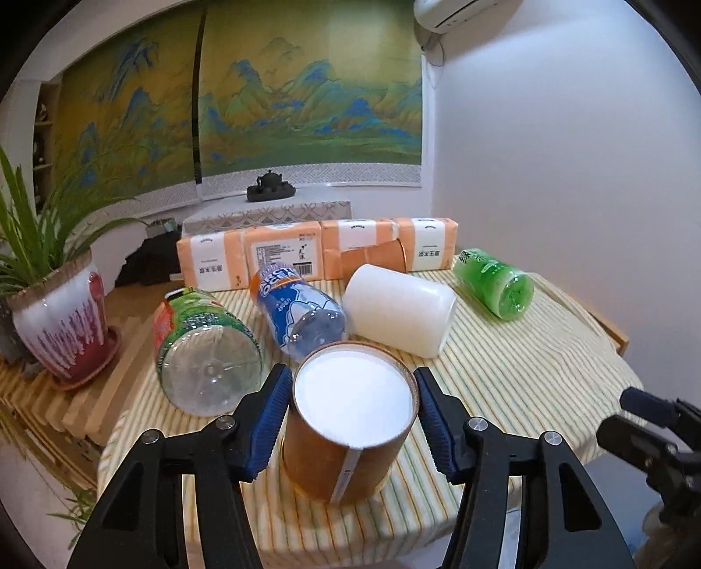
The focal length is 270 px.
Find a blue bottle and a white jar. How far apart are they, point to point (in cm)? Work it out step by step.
Blue bottle: at (298, 311), depth ≈ 21.7 cm
White jar: at (399, 311), depth ≈ 23.2 cm
Difference in the image plane ≈ 8.5 cm
Depth difference = 23.2 - 21.7 = 1.5 cm
Total distance = √(difference in the image plane² + depth difference²) = √(8.5² + 1.5²) = 8.6 cm
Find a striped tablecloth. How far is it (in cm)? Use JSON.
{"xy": [504, 385], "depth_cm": 21.4}
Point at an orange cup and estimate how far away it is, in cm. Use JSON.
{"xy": [346, 442], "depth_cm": 8.2}
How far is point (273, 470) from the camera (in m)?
0.151
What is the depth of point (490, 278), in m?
0.305
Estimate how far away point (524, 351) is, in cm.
25.5
